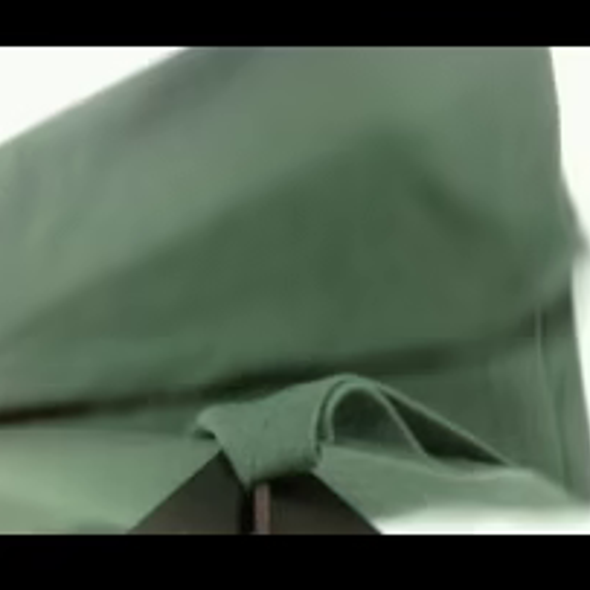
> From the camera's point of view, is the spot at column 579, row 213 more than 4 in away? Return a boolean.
true
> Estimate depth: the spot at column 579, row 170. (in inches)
Approximately 9.2 in.
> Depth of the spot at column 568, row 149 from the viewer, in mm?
That's 236 mm.
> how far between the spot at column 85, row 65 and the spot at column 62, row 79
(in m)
Somewhere around 0.017 m.
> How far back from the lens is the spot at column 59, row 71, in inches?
13.3 in or so.
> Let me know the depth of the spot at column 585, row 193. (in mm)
Around 234 mm.
